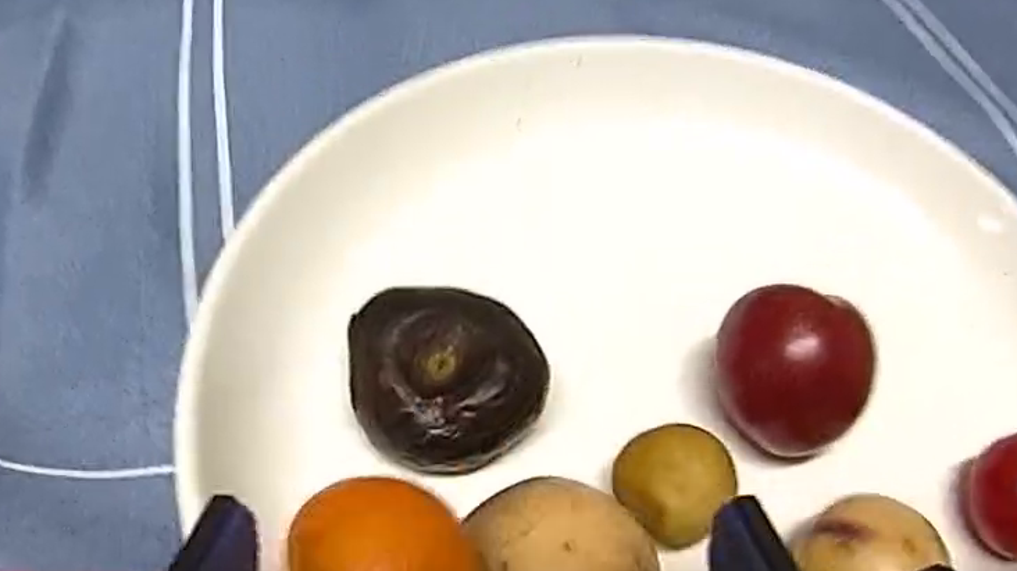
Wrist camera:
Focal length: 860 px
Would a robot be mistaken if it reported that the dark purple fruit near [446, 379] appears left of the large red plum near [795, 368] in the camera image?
no
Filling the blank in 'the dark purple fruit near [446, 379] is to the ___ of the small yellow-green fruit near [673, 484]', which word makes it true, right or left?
left
